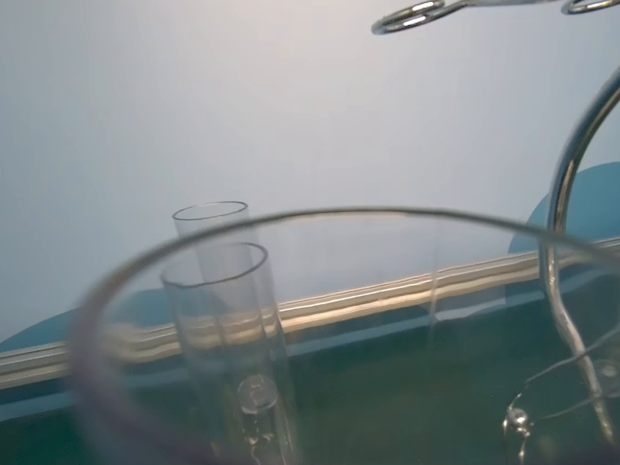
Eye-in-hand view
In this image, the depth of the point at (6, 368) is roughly 45cm.
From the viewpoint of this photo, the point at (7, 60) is 43cm away.
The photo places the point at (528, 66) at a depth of 47cm.
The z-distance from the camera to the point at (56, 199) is 46cm.
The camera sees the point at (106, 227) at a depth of 47cm.
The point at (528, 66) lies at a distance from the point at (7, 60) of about 56cm.
